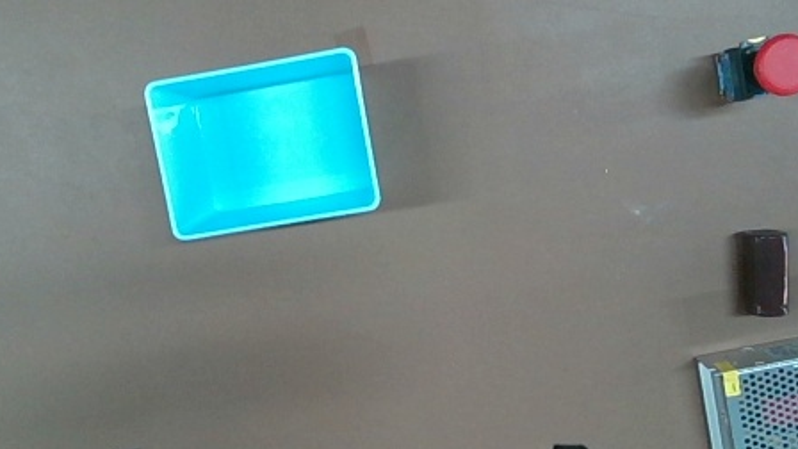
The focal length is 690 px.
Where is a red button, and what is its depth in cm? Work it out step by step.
Position in the image: (788, 57)
Edge pixels: (786, 34), (786, 95)
Apparent size = 95 - 34 = 61 px
Actual size ≈ 3.8 cm
Distance from the camera = focal length × actual size / apparent size = 690 × 3.8 / 61 = 43.0 cm
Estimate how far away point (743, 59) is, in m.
0.472
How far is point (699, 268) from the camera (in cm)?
52.5
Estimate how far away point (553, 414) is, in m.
0.542
